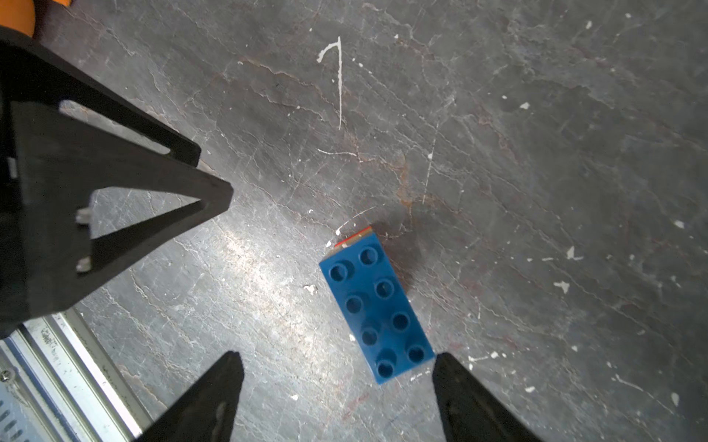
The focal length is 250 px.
nearer to lens (the point at (124, 178) / the point at (325, 112)): the point at (124, 178)
sensor-to-point at (458, 326) distance: 20.1 cm
depth of the point at (625, 54): 18.3 cm
the point at (265, 422) z distance from camera: 21.9 cm
the point at (265, 78) range from camera: 21.1 cm
